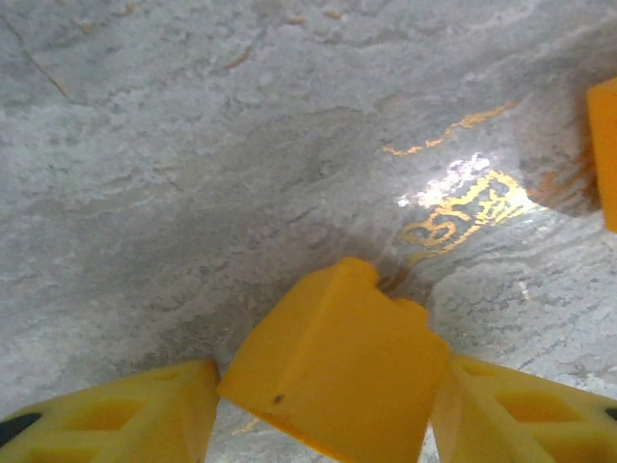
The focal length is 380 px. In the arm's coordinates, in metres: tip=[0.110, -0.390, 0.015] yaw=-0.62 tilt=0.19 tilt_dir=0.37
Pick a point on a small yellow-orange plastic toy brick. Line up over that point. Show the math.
Small yellow-orange plastic toy brick: at (341, 367)
Where the gripper would land: (318, 374)
Offset right in the image ~ 0.002 m
Offset up in the image ~ 0.016 m
Image right, in the arm's axes = (cos(yaw), sin(yaw)) = (cos(-0.62), sin(-0.62)) = (0.814, -0.581)
Image up, in the arm's axes = (-sin(yaw), cos(yaw)) = (0.581, 0.814)
Move = offset right * image right + offset up * image up = 0.002 * (0.814, -0.581) + 0.016 * (0.581, 0.814) = (0.011, 0.012) m
Target = tip + move = (0.110, -0.390) + (0.011, 0.012) = (0.121, -0.378) m
Length of the move = sqrt(0.011**2 + 0.012**2) = 0.016 m
Already lined up (within 0.02 m)? 0.016 < 0.02, so yes
